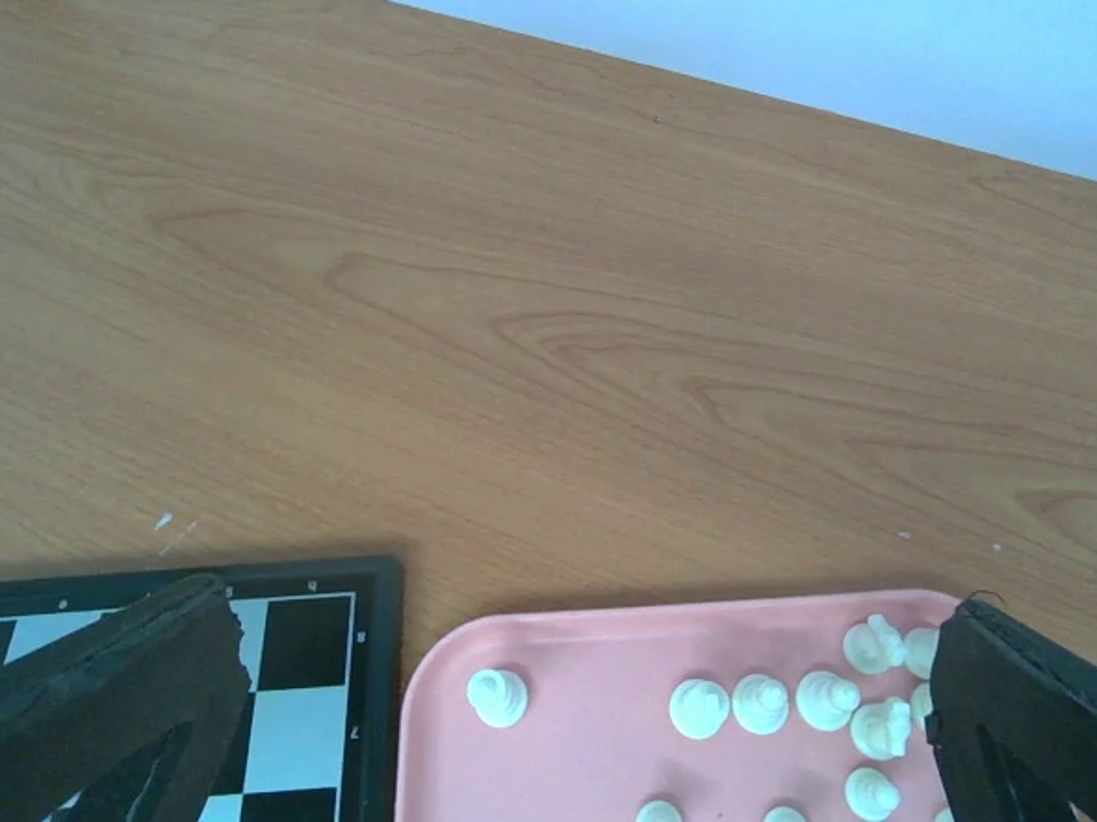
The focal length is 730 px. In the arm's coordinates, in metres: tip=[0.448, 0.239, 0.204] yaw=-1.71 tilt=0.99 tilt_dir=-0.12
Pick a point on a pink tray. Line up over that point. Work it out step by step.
Pink tray: pixel (596, 748)
Spot straight below the gripper: (610, 741)
Error right in the image ≈ -0.005 m
Error up in the image ≈ -0.003 m
Image right, in the arm's axes = (cos(yaw), sin(yaw)) = (cos(-1.71), sin(-1.71)) = (-0.139, -0.990)
Image up, in the arm's axes = (-sin(yaw), cos(yaw)) = (0.990, -0.139)
Move = error right × image right + error up × image up = -0.005 × (-0.139, -0.990) + (-0.003) × (0.990, -0.139) = (-0.002, 0.005) m
New position = tip + move = (0.448, 0.239) + (-0.002, 0.005) = (0.446, 0.244) m
Distance to move = √((-0.002)² + 0.005²) = 0.005 m
Lined up already (within 0.02 m)? 0.005 < 0.02, so yes
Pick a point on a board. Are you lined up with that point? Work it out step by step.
Board: pixel (312, 748)
Spot straight below the gripper: (610, 741)
Error right in the image ≈ -0.101 m
Error up in the image ≈ -0.005 m
Image right, in the arm's axes = (cos(yaw), sin(yaw)) = (cos(-1.71), sin(-1.71)) = (-0.139, -0.990)
Image up, in the arm's axes = (-sin(yaw), cos(yaw)) = (0.990, -0.139)
Move = error right × image right + error up × image up = -0.101 × (-0.139, -0.990) + (-0.005) × (0.990, -0.139) = (0.009, 0.101) m
New position = tip + move = (0.448, 0.239) + (0.009, 0.101) = (0.457, 0.340) m
Distance to move = √(0.009² + 0.101²) = 0.101 m
Lined up (within 0.02 m)? 0.101 ≥ 0.02, so no
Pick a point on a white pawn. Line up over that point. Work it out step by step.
White pawn: pixel (828, 700)
Spot straight below the gripper: (610, 741)
Error right in the image ≈ 0.077 m
Error up in the image ≈ 0.013 m
Image right, in the arm's axes = (cos(yaw), sin(yaw)) = (cos(-1.71), sin(-1.71)) = (-0.139, -0.990)
Image up, in the arm's axes = (-sin(yaw), cos(yaw)) = (0.990, -0.139)
Move = error right × image right + error up × image up = 0.077 × (-0.139, -0.990) + 0.013 × (0.990, -0.139) = (0.002, -0.078) m
New position = tip + move = (0.448, 0.239) + (0.002, -0.078) = (0.450, 0.161) m
Distance to move = √(0.002² + (-0.078)²) = 0.078 m
Lined up already (within 0.02 m)? 0.078 ≥ 0.02, so no
